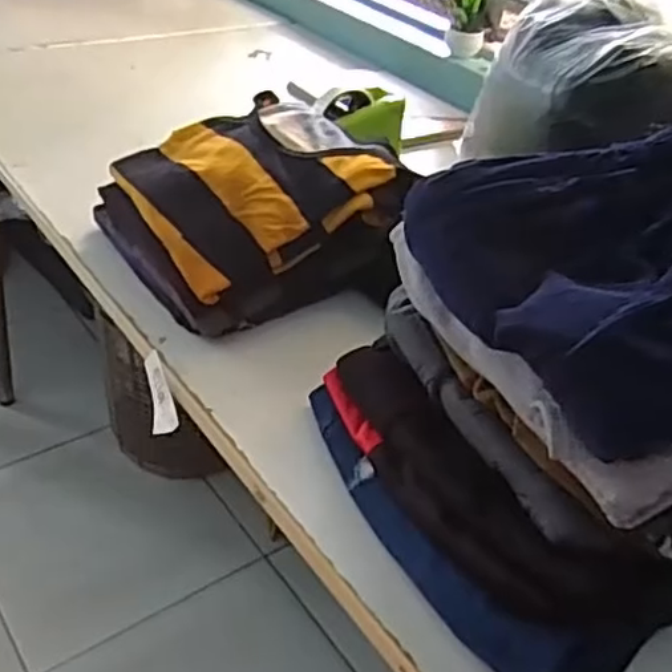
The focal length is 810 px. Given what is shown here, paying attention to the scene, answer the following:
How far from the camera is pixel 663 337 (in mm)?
430

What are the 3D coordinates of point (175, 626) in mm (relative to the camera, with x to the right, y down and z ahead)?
(-235, 419, 1208)

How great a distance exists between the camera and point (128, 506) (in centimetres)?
138.0

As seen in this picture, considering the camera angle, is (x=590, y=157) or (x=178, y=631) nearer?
(x=590, y=157)

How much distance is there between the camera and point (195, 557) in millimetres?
1284

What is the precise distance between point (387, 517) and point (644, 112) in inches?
20.71

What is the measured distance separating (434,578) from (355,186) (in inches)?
13.27

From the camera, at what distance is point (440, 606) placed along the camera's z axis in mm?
522

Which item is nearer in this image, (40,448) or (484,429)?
(484,429)

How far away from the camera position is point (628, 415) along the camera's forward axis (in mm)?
419

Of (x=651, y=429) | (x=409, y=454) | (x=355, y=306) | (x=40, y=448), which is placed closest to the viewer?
(x=651, y=429)

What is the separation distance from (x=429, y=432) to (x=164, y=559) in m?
0.851

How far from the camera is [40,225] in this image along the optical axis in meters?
0.822

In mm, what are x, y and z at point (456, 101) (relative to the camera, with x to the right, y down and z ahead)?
(193, -377, 1282)

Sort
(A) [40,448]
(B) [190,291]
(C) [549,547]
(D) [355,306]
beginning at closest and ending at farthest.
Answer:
1. (C) [549,547]
2. (B) [190,291]
3. (D) [355,306]
4. (A) [40,448]

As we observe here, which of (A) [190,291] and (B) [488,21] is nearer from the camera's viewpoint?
(A) [190,291]

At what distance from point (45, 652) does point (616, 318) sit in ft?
3.497

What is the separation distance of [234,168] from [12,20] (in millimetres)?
1108

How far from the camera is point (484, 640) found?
49.7 centimetres

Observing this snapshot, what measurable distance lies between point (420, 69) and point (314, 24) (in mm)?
269

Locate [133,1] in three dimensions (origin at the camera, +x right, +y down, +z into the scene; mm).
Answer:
(-415, -685, 1577)

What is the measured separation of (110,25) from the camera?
5.259 ft

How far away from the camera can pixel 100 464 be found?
4.754 feet
